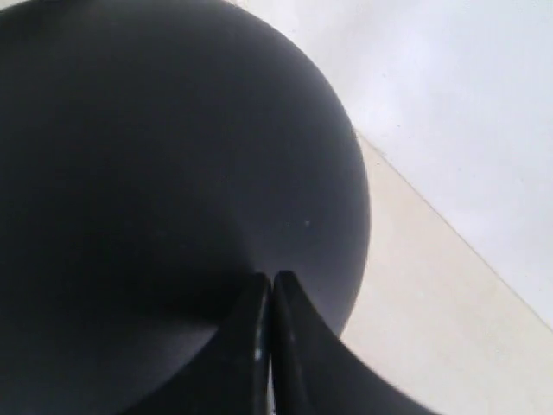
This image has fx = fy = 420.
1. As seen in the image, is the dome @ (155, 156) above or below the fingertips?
above
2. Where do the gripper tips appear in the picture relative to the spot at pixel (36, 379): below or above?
above
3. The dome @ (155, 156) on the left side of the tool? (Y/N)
Y
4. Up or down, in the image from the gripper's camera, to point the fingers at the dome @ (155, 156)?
up
